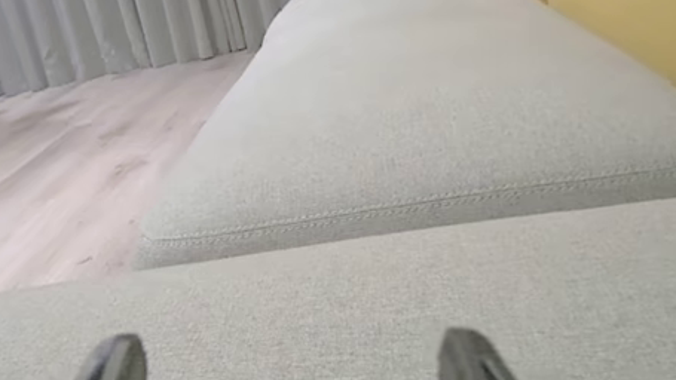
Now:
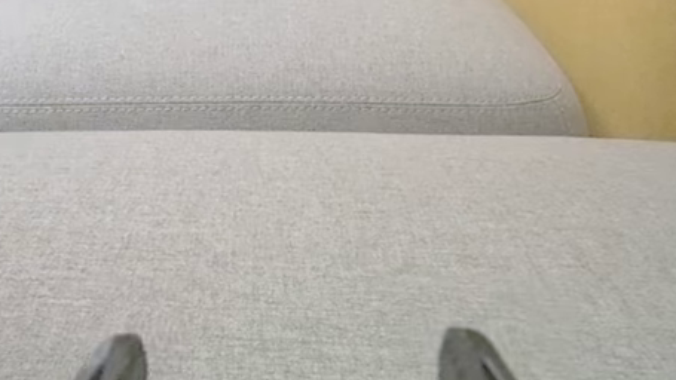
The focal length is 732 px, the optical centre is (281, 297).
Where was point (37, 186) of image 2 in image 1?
[291, 294]
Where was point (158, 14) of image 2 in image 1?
[336, 138]
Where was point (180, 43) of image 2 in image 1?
[361, 160]
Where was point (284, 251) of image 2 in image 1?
[510, 321]
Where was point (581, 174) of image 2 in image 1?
out of view
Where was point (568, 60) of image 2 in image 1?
out of view
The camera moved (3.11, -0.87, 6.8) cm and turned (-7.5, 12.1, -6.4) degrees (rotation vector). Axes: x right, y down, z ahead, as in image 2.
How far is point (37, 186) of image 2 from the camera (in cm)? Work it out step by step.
Match in image 1: (291, 294)
Lens distortion: small
Corrected for the turn = (291, 294) rotated by (7.5, -12.1, 6.4) degrees = (140, 189)
Shift in x = 140 − 37 = 103 px
Pixels from centre = 140 − 281 = -141 px
Depth = (focal length × move right − pixels from centre × move ahead) ÷ shift = (732 × 3.11 − (-141) × 6.8) ÷ 103 = (2276.52 − (-958.8)) ÷ 103 = 3235.32 ÷ 103 = 31.4 cm
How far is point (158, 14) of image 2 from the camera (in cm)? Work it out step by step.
Match in image 1: (336, 138)
Lens distortion: small
Corrected for the turn = (336, 138) rotated by (7.5, -12.1, 6.4) degrees = (204, 32)
Shift in x = 204 − 158 = 46 px
Pixels from centre = 204 − 281 = -77 px
Depth = (focal length × move right − pixels from centre × move ahead) ÷ shift = (732 × 3.11 − (-77) × 6.8) ÷ 46 = (2276.52 − (-523.6)) ÷ 46 = 2800.12 ÷ 46 = 60.9 cm
